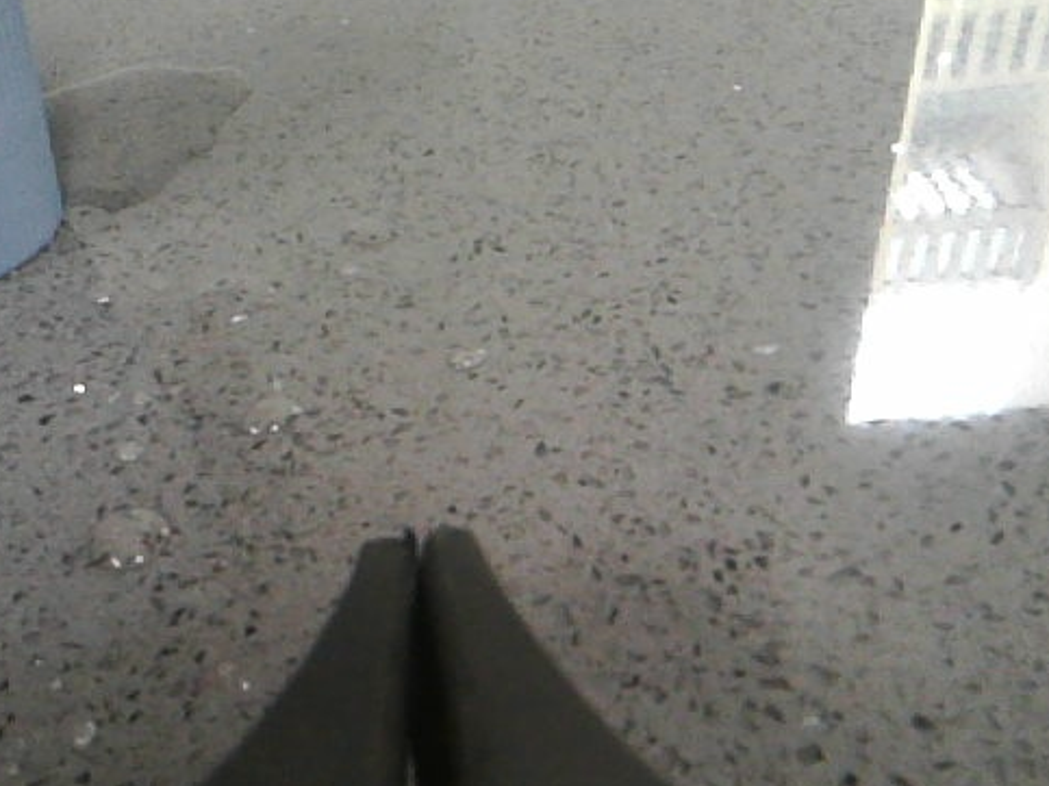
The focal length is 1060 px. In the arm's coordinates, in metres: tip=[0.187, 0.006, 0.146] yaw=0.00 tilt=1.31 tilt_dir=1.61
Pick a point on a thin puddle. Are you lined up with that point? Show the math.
Thin puddle: pixel (142, 131)
Going straight down, the gripper lands at: (472, 771)
Gap right in the picture ~ -0.079 m
Gap up in the picture ~ 0.191 m
Picture right, in the arm's axes = (cos(yaw), sin(yaw)) = (cos(0.00), sin(0.00)) = (1.000, 0.000)
Picture up, in the arm's axes = (-sin(yaw), cos(yaw)) = (0.000, 1.000)
Move = gap right * picture right + gap up * picture up = -0.079 * (1.000, 0.000) + 0.191 * (0.000, 1.000) = (-0.079, 0.191) m
Goal = tip + move = (0.187, 0.006) + (-0.079, 0.191) = (0.108, 0.197) m
Distance to move = sqrt((-0.079)**2 + 0.191**2) = 0.207 m
Lined up (within 0.02 m)? 0.207 >= 0.02, so no
